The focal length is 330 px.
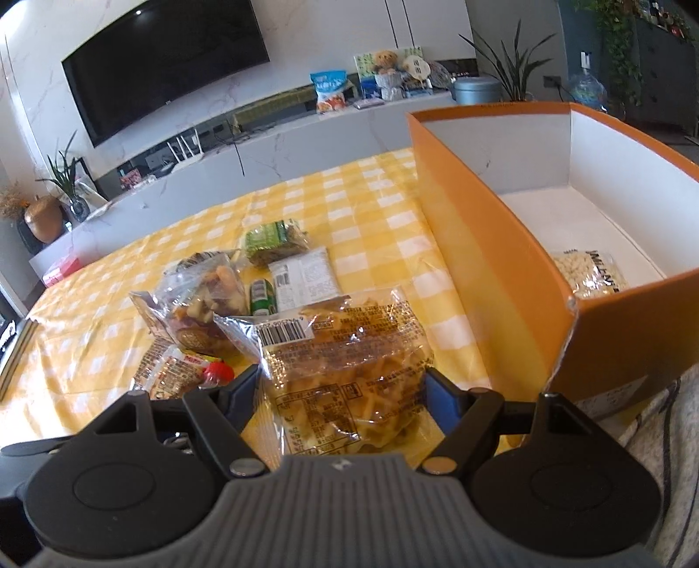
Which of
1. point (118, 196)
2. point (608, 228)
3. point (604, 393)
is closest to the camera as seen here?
point (604, 393)

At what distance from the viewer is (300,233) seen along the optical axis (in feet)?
1.130

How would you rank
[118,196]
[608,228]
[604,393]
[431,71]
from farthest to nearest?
[118,196] → [431,71] → [608,228] → [604,393]

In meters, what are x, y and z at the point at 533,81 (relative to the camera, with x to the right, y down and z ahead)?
(1.193, -1.350, 1.492)

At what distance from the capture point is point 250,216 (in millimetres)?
453

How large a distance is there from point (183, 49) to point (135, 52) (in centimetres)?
30.2

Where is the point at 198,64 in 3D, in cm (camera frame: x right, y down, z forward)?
(-76.3, -118.8, 125.4)

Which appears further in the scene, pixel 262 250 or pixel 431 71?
pixel 431 71

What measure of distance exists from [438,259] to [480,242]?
123mm

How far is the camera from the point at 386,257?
304 mm

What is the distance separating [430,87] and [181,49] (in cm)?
133.5

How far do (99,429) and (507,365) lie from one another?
0.168m

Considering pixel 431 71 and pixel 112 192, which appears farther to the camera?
pixel 112 192

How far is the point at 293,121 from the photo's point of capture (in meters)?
1.537

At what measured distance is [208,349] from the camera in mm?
235

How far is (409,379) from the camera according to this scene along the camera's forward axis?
0.119m

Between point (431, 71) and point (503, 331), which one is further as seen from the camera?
point (431, 71)

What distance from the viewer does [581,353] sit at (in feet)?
0.288

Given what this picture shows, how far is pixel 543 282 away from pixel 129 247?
660 mm

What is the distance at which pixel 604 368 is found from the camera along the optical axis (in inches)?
3.81

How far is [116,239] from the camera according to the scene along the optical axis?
163.9 cm

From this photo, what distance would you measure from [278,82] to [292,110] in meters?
0.185

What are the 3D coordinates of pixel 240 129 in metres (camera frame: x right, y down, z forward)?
(-0.595, -0.929, 1.622)
